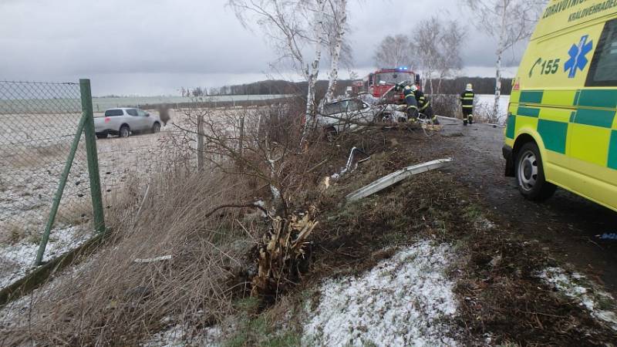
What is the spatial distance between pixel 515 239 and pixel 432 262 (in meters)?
0.79

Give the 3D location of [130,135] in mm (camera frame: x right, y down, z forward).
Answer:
(-6143, -1319, 12430)

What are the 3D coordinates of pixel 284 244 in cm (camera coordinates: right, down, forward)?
(-24, 69, 351)

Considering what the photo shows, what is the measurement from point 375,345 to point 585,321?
134 centimetres

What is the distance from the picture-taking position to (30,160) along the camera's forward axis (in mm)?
4141

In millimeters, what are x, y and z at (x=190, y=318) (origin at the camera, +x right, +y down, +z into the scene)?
(-1072, 1317, 3258)

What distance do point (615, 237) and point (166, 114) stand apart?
5559 mm

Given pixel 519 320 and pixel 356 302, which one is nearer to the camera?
pixel 519 320

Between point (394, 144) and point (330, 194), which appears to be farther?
point (394, 144)

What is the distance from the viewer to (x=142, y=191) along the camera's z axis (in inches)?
207

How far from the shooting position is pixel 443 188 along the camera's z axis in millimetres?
4672

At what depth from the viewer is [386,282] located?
3154mm

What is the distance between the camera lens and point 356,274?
3.38 meters

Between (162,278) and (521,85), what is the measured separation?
15.3 feet

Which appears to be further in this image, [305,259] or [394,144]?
[394,144]

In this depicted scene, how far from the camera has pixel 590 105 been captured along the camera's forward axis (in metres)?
3.00

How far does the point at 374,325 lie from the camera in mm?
2750

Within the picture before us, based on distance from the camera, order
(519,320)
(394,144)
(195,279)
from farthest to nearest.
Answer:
(394,144), (195,279), (519,320)

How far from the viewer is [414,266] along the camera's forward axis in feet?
10.7

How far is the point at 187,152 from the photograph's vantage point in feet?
20.6

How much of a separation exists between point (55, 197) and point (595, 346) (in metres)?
4.69

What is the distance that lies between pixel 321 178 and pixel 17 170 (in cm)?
447

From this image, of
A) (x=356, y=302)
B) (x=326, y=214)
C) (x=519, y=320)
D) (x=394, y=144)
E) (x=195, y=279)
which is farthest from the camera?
(x=394, y=144)
